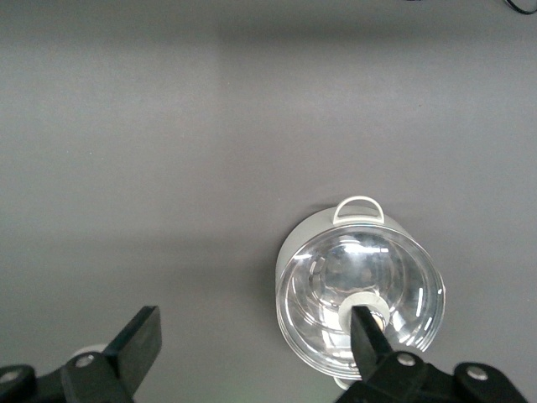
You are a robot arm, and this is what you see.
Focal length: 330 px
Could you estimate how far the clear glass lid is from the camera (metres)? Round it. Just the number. 0.56
